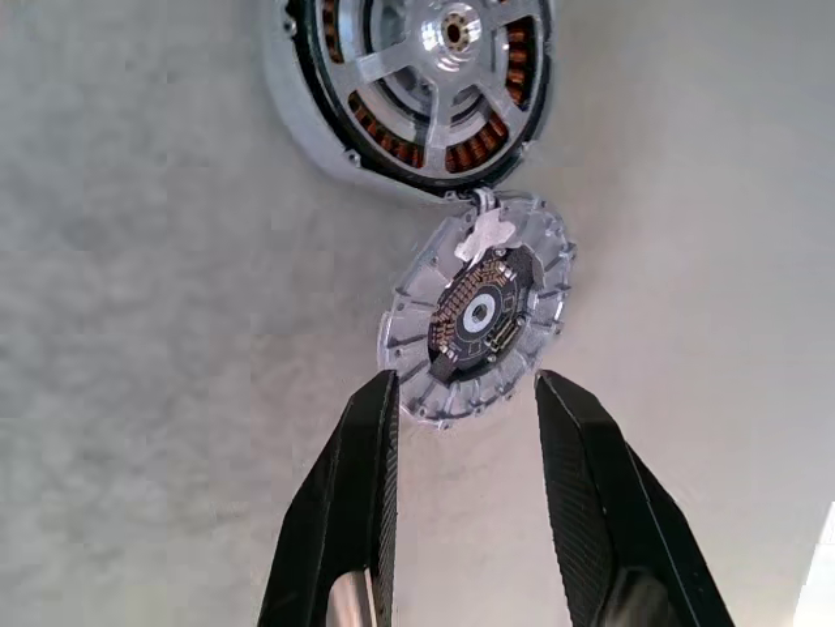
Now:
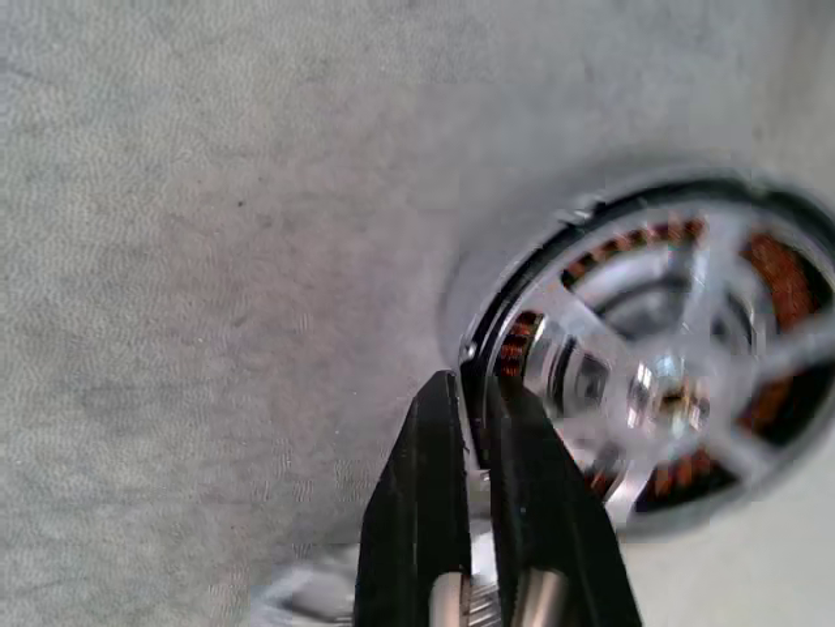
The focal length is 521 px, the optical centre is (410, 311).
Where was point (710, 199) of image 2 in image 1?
out of view
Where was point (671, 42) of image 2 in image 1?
out of view
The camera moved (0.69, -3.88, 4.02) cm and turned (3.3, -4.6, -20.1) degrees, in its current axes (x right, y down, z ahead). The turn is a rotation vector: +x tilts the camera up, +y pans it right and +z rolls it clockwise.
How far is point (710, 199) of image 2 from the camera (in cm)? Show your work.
In image 1: out of view, so can't triangulate
Depth ~ 9.3 cm
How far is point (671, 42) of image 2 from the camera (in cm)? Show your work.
In image 1: out of view, so can't triangulate
Depth ~ 13.7 cm
